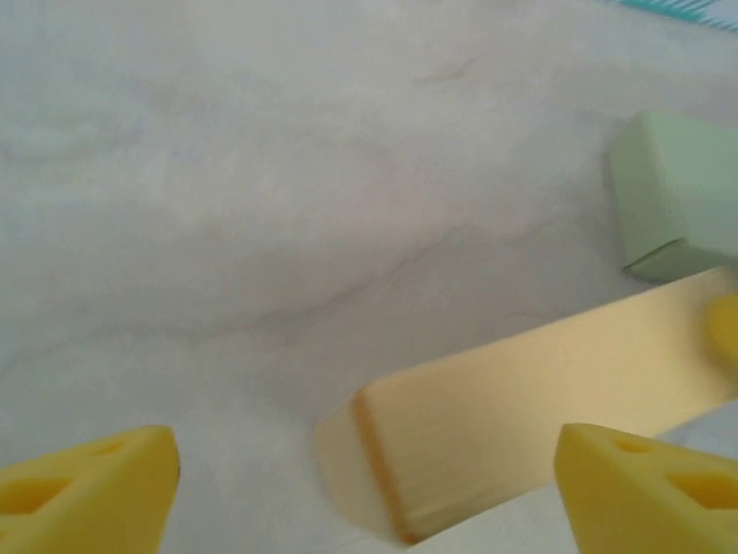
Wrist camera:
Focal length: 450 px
Prompt: Quick one: fingertip distance to the small pale green box seen at 678,196?
(A) 0.469 m (B) 0.268 m
Response: B

